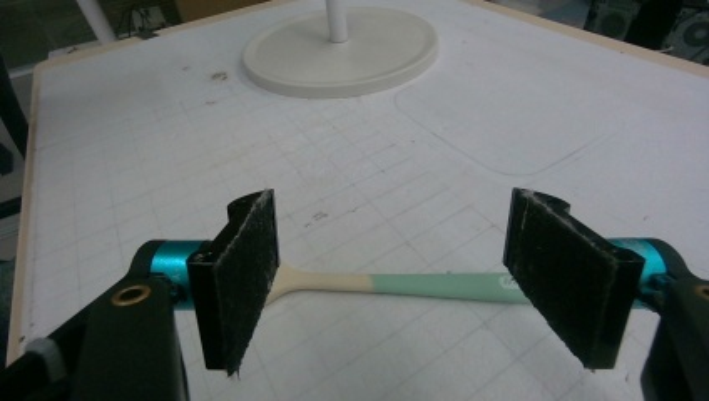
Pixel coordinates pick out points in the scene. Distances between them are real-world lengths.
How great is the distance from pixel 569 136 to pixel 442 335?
0.604ft

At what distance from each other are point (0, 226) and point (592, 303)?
5.321 ft

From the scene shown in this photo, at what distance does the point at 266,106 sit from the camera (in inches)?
12.75

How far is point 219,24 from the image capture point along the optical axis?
49.9 cm

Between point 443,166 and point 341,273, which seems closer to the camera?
point 341,273

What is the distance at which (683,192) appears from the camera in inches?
8.41

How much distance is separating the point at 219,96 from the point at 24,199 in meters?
0.17

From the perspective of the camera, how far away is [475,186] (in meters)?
0.23

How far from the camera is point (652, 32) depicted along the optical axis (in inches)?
49.52

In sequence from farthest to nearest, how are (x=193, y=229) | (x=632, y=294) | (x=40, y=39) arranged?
(x=40, y=39)
(x=193, y=229)
(x=632, y=294)

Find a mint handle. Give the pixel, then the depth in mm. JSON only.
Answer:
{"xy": [402, 284], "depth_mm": 178}

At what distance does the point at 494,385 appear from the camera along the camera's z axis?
148mm

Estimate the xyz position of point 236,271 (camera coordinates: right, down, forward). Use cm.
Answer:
(-2.5, 1.5, 7.7)

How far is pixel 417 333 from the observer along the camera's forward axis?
166 millimetres

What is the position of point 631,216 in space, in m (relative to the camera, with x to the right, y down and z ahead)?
(0.156, 0.009, 0.204)

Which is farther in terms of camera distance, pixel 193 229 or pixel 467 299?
pixel 193 229

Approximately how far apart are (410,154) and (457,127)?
4.9 cm

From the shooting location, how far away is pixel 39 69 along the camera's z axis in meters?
0.43
